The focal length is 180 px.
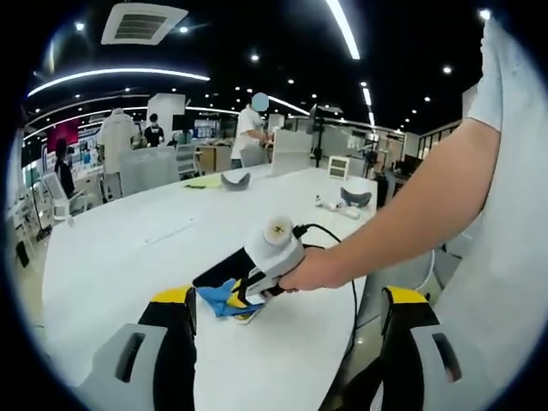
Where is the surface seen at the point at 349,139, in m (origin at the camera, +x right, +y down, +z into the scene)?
(2.126, -2.287, 5.382)

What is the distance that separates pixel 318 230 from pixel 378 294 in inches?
13.59

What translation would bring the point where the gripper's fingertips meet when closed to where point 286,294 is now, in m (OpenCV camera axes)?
(0.006, 0.135, 0.245)

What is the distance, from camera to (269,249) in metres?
0.24

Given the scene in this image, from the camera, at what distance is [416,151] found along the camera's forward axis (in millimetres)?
4925

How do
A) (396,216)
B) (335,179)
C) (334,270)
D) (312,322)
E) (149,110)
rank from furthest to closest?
(149,110) → (335,179) → (312,322) → (334,270) → (396,216)

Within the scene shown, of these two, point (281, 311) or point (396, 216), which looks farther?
point (281, 311)

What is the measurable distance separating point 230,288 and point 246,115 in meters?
1.81

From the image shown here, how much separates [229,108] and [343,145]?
393.8cm

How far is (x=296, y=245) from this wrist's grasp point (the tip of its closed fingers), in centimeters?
12.9

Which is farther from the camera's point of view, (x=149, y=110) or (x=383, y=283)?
(x=149, y=110)

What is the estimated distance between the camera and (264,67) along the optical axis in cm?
337.5

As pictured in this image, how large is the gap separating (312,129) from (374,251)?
8.138 feet

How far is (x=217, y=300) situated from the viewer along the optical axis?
30.0 cm

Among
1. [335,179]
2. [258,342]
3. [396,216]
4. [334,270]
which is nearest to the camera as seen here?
[396,216]

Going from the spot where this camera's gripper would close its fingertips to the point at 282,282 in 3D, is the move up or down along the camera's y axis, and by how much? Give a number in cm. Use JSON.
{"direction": "down", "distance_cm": 5.8}

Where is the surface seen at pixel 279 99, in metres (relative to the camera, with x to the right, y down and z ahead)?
(-0.177, -3.636, 5.219)

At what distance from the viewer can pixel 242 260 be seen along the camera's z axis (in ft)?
1.49

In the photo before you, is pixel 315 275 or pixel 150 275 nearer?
pixel 315 275

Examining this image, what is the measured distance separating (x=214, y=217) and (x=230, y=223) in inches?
3.05

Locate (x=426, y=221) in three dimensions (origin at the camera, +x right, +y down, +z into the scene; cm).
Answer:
(14.4, 1.2, 14.2)

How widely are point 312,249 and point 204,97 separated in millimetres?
6590

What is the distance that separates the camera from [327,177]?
5.310ft

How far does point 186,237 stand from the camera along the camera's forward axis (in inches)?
20.36

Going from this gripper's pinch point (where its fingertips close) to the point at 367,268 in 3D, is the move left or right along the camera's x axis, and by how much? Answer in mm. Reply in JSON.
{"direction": "right", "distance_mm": 107}

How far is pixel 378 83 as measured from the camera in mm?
3144

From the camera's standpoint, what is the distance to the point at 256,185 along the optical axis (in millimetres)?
1133
